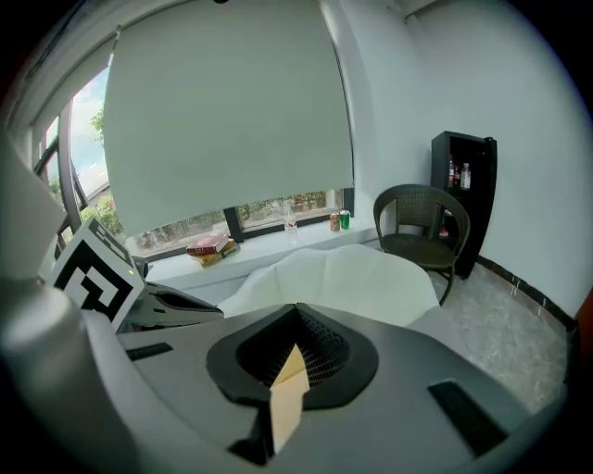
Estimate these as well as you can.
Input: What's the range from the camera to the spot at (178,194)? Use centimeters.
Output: The depth is 64.3 cm.
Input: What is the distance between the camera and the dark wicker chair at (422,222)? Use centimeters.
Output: Roughly 70.2 cm.
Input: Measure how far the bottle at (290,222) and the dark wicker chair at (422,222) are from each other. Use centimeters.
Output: Looks like 81.8 cm.
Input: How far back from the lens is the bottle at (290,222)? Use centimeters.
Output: Approximately 74.2 cm.
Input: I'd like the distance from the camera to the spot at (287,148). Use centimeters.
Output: I'd estimate 74.2 cm.
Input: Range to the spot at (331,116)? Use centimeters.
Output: The camera is 73.0 cm from the spot at (331,116).
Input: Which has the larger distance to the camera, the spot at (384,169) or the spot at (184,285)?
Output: The spot at (384,169) lies farther out.
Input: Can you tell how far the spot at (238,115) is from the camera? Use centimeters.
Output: 59.3 cm from the camera.
